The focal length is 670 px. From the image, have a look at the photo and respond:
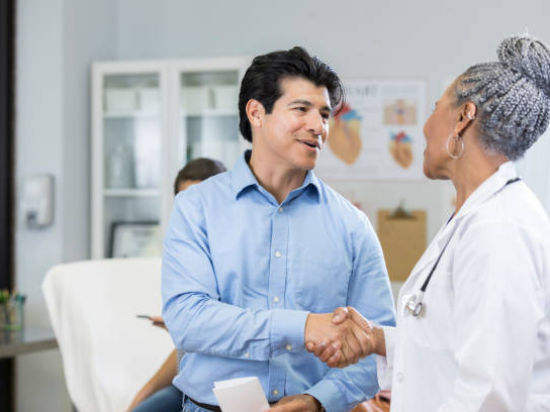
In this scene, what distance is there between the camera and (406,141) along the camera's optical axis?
3754mm

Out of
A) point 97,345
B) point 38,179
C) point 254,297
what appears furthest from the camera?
point 38,179

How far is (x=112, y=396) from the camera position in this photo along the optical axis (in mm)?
2206

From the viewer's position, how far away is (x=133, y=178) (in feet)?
12.5

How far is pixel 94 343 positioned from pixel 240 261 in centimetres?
102

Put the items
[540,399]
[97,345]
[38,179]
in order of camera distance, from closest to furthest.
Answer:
[540,399], [97,345], [38,179]

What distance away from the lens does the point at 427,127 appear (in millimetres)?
1260

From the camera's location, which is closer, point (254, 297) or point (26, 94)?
point (254, 297)

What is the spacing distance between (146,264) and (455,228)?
1.56 meters

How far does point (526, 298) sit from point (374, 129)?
287 cm

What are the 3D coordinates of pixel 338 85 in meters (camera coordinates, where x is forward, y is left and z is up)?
(1.61, -0.15, 0.29)

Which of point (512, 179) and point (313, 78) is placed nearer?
point (512, 179)

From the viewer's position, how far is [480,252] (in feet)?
3.32

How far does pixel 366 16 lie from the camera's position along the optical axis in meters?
3.80

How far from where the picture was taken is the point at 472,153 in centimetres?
117

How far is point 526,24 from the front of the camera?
11.8 feet

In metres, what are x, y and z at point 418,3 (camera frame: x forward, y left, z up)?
(3.74, -0.79, 1.13)

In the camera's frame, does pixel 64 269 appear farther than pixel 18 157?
No

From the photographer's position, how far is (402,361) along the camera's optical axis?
1163 millimetres

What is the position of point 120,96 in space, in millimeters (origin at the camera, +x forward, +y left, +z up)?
(3790, 862, 614)

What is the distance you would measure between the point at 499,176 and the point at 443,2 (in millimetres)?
2856

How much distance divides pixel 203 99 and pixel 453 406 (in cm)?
290

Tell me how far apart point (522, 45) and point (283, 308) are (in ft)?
2.31
